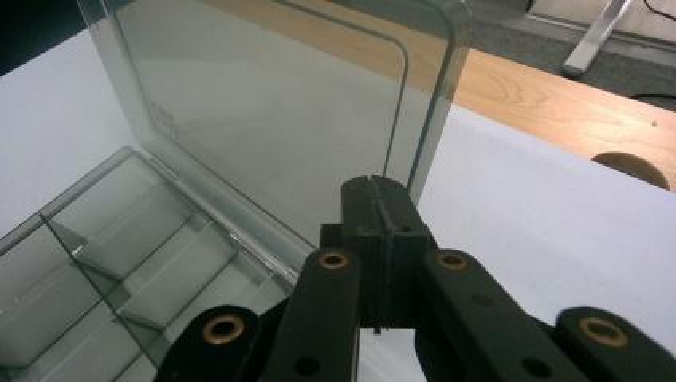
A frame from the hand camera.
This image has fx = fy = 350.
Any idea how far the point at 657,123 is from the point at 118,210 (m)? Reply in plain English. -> distance from the point at 657,123 to the point at 118,210 is roughly 0.414 metres
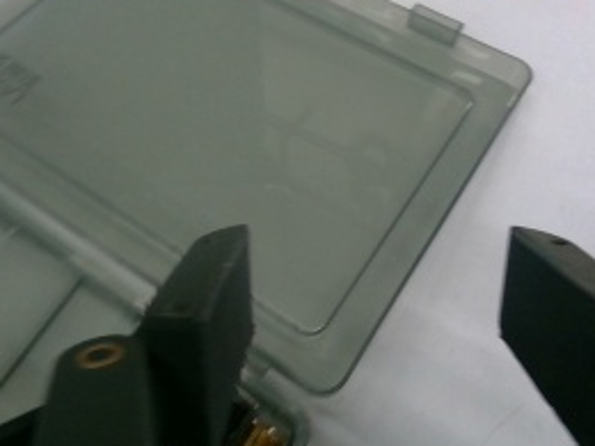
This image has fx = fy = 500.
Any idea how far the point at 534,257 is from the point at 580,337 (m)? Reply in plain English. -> distance from the point at 534,257 to the point at 580,337 is roughly 0.017 metres
